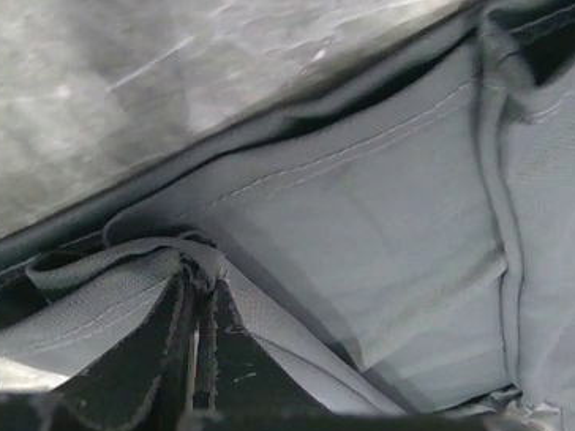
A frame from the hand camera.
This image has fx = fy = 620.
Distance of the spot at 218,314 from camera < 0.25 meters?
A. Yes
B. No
A.
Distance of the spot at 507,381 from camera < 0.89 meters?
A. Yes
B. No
A.
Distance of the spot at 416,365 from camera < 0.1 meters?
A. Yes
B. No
B.
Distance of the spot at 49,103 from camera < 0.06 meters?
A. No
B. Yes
A.
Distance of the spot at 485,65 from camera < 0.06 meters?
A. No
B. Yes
A.
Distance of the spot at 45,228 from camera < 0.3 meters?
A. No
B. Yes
B.
